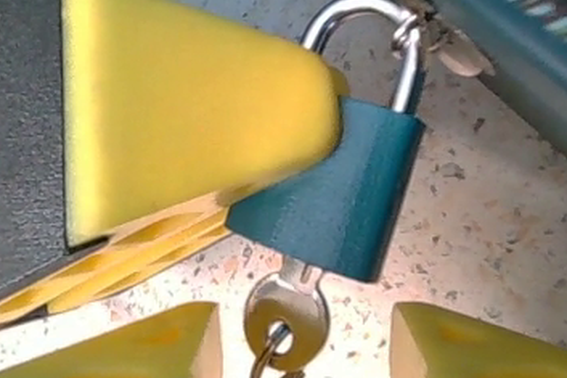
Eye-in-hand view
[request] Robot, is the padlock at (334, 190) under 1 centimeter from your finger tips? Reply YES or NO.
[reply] NO
